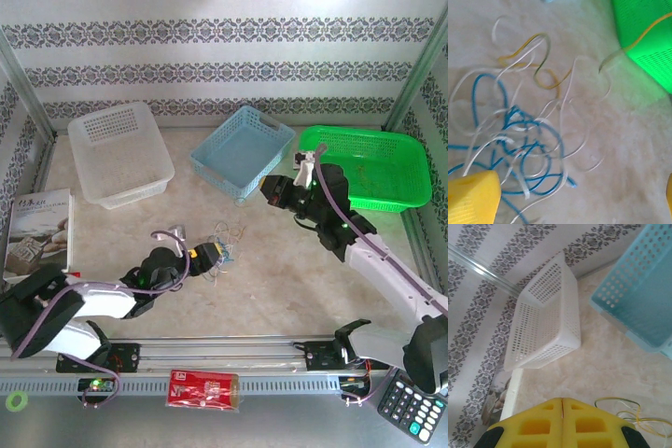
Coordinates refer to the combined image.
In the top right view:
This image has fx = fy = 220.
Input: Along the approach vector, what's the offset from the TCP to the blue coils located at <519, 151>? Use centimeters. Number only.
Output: 5.8
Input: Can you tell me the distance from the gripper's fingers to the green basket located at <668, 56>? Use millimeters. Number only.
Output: 370
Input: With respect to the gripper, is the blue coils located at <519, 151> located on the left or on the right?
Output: left
